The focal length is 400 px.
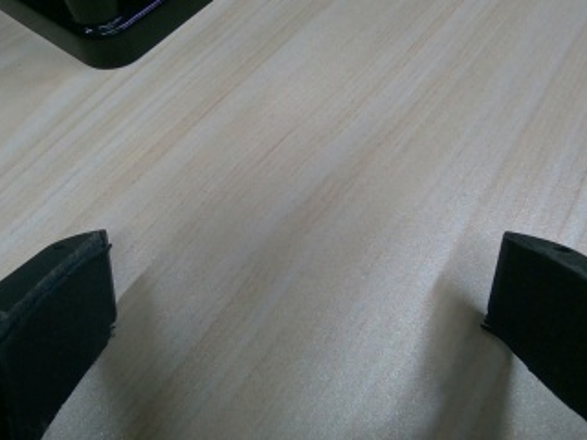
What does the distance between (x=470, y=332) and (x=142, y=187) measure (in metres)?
0.099

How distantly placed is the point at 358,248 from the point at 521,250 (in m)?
0.043

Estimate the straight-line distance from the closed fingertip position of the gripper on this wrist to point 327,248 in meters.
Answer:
0.007

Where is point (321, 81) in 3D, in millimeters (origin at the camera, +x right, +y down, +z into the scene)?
(10, -48, 139)

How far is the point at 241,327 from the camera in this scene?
100 millimetres

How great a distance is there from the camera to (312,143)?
5.00 inches

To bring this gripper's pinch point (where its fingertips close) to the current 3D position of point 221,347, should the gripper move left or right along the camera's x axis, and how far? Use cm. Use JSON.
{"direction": "left", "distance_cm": 2.0}

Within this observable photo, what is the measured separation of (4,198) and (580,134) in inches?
7.16

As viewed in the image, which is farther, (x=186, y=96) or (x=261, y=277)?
(x=186, y=96)

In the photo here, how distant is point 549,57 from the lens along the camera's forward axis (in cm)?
15.1

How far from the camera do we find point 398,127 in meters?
0.132

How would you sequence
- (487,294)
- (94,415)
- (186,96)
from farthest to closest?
(186,96) → (487,294) → (94,415)

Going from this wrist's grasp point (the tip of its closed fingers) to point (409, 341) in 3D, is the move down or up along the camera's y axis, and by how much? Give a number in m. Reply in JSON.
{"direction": "down", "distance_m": 0.024}

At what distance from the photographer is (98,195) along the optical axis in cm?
11.4

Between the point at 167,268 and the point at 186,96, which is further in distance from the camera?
the point at 186,96

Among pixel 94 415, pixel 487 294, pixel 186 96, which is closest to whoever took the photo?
pixel 94 415

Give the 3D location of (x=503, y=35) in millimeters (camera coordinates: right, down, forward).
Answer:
(79, -70, 155)

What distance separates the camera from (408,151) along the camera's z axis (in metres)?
0.128

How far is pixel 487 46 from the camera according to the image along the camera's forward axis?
5.99 inches

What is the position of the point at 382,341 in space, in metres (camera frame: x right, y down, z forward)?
(0.022, 0.031, 0.102)

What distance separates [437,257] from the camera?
0.113m

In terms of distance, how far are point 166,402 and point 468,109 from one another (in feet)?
0.422

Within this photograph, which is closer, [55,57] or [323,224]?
[323,224]

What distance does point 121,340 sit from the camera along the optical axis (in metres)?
0.096

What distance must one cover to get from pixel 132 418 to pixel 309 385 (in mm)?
42

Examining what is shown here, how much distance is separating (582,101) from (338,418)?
0.437ft

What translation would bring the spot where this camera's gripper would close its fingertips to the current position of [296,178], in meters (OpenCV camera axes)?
(-0.002, -0.019, 0.008)
